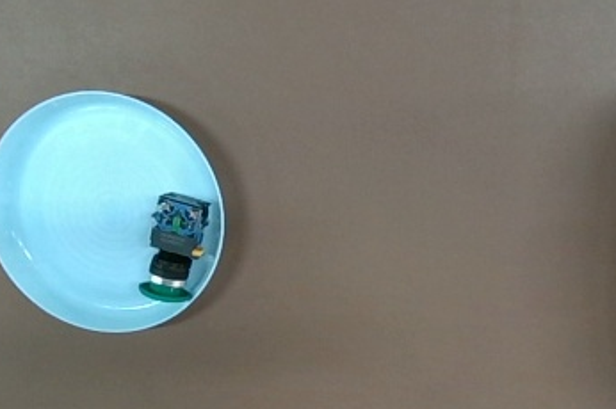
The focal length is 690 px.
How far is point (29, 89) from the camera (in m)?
0.517
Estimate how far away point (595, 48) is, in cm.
49.2
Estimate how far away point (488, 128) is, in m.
0.508
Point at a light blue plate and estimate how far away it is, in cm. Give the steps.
Pixel: (81, 168)
Edge pixels: (104, 93), (104, 331)
Size in the image = 331 − 93 = 238 px
Actual size ≈ 18.3 cm
Distance = focal length × actual size / size in the image = 690 × 18.3 / 238 = 53.1 cm
